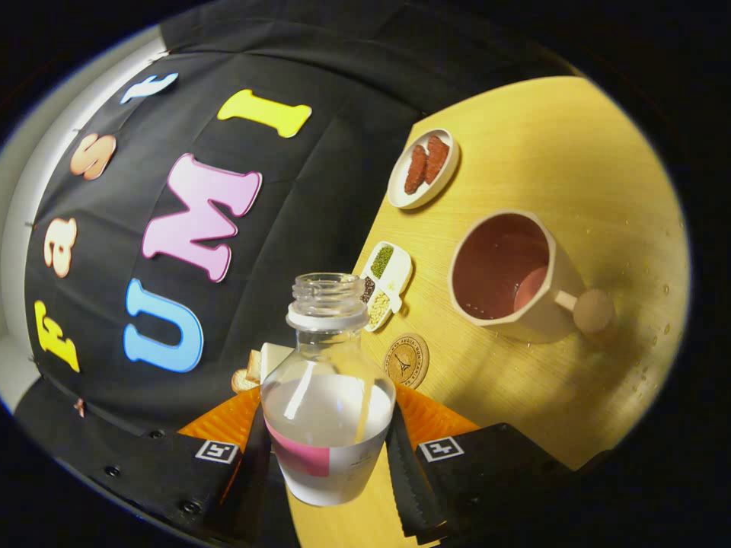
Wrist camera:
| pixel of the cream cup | column 515, row 278 |
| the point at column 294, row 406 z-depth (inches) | 3 |
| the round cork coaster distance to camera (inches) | 13 |
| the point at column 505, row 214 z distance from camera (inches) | 6 |
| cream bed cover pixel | Not in frame. |
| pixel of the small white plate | column 423, row 168 |
